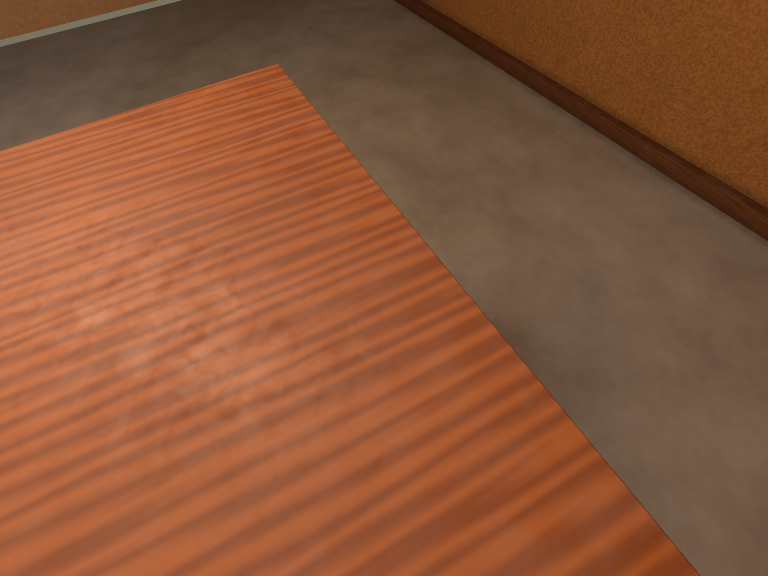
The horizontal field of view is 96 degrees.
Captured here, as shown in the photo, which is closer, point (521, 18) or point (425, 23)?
point (521, 18)

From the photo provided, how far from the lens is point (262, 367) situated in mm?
352

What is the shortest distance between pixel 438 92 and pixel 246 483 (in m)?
2.18

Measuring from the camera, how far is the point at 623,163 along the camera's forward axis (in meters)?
1.61

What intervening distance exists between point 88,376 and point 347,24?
2.97 metres

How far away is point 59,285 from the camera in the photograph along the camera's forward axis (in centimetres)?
42.1

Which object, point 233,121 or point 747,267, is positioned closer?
point 233,121

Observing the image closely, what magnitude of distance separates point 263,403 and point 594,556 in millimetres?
295

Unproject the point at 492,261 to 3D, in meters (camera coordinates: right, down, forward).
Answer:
(0.421, -0.103, 1.355)

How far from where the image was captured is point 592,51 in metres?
1.64

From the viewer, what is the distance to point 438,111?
1905 millimetres

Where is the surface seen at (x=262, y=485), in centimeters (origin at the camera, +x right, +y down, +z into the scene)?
(-10.3, 16.7, 29.6)

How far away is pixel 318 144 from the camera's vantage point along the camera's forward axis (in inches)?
21.30

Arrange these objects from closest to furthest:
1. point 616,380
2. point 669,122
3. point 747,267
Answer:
point 616,380 < point 747,267 < point 669,122

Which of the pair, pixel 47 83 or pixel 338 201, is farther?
pixel 47 83

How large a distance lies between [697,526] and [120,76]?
139.24 inches

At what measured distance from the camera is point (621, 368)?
1.11 meters

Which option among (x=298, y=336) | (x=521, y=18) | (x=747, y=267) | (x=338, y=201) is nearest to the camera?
(x=298, y=336)

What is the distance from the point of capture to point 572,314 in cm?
121.7

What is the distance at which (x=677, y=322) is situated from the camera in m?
1.18

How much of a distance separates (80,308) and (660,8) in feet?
6.67

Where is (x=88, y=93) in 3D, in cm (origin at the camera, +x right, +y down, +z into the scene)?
(-187.5, -123.4, 221.4)

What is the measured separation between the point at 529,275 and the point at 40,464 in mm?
1331
